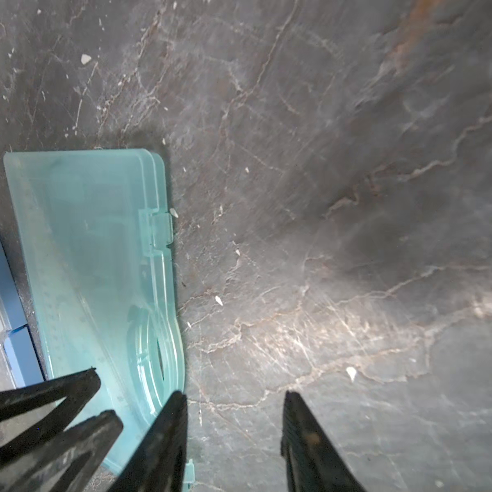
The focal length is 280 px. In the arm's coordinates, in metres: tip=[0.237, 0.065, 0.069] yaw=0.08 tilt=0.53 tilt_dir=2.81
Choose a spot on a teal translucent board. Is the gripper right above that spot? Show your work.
Teal translucent board: pixel (90, 203)
Where the gripper would land: (294, 321)
Gap right in the picture: about -0.153 m
Gap up in the picture: about 0.049 m
Picture right, in the arm's axes = (cos(yaw), sin(yaw)) = (cos(0.08), sin(0.08)) = (0.997, 0.080)
Picture up, in the arm's axes = (-sin(yaw), cos(yaw)) = (-0.080, 0.997)
Move = gap right * picture right + gap up * picture up = -0.153 * (0.997, 0.080) + 0.049 * (-0.080, 0.997) = (-0.156, 0.037) m
New position = tip + move = (0.237, 0.065) + (-0.156, 0.037) = (0.081, 0.102) m
Length of the move = sqrt((-0.156)^2 + 0.037^2) = 0.160 m
Lined up (within 0.02 m)? 0.160 >= 0.02, so no
